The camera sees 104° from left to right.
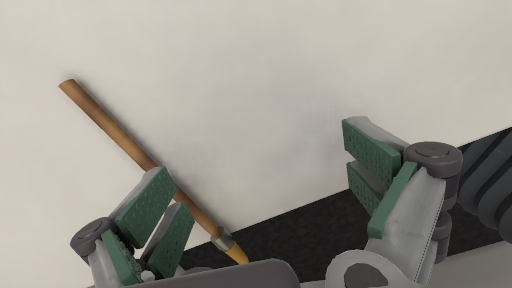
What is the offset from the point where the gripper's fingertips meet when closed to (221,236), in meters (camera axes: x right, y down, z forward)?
(-0.034, 0.063, 0.050)

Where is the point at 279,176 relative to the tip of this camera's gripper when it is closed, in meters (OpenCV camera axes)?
(0.018, 0.006, 0.039)

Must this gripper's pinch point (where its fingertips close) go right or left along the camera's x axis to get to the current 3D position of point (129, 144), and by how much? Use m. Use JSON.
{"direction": "left", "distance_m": 0.096}

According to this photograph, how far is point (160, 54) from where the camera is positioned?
13.3cm

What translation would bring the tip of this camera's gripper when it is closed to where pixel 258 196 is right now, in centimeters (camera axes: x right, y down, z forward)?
(0.0, 2.6, 4.8)

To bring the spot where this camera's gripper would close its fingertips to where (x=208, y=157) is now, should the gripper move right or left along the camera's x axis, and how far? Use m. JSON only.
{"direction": "left", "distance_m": 0.041}

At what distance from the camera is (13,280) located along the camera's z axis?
0.758 feet

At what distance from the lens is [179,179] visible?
0.174m

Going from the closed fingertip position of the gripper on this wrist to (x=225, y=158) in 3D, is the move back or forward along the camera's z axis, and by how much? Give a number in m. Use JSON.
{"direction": "forward", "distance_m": 0.031}

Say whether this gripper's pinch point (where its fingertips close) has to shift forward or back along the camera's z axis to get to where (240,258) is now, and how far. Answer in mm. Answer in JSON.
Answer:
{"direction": "forward", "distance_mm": 63}

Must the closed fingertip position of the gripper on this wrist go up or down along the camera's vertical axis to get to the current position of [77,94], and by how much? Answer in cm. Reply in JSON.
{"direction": "up", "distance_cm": 5.5}

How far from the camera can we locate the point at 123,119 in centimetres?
15.1

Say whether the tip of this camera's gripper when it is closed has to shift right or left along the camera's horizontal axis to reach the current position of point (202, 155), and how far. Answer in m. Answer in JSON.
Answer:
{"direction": "left", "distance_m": 0.046}

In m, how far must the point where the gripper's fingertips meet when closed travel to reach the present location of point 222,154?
0.044

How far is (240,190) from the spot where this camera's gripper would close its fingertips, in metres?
0.051

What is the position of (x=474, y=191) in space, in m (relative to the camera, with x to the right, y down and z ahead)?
(0.477, 0.104, 0.441)

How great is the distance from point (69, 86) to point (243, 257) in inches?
7.77

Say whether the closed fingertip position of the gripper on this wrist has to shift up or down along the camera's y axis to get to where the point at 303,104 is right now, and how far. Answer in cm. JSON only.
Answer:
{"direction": "up", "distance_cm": 5.0}
